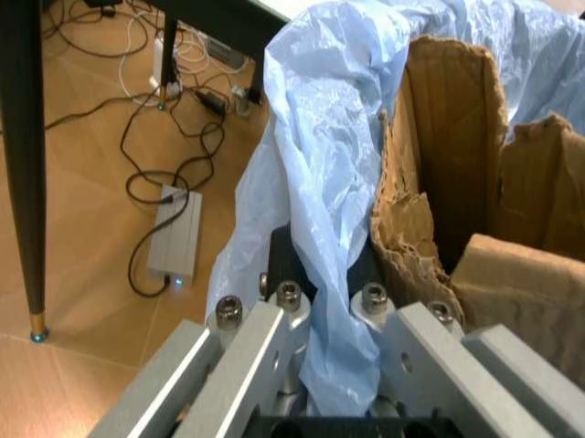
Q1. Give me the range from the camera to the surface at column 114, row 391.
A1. Close to 72.0 centimetres.

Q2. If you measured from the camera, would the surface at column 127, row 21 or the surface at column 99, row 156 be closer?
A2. Going with the surface at column 99, row 156.

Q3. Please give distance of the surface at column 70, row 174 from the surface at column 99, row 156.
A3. I'd say 9.9 centimetres.

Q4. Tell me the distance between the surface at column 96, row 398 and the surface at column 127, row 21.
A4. Estimated: 127.3 centimetres.

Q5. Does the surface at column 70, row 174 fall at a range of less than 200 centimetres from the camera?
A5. Yes.

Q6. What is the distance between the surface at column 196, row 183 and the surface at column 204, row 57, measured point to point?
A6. Just about 64.8 centimetres.

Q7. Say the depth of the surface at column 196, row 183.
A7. 110.8 centimetres or so.

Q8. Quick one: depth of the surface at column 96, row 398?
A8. That's 70.5 centimetres.

